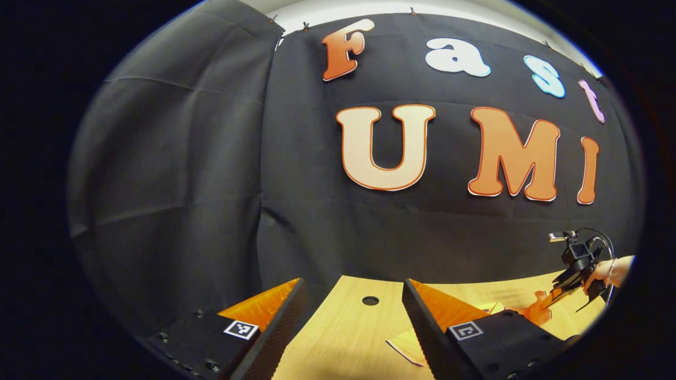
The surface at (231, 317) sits 0.077 m from the camera.
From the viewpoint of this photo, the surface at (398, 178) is 0.620 m away.
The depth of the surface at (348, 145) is 0.686 m.
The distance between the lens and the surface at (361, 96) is 0.630 m.
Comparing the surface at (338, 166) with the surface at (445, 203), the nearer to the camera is the surface at (445, 203).
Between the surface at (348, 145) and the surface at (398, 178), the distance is 0.225 m.
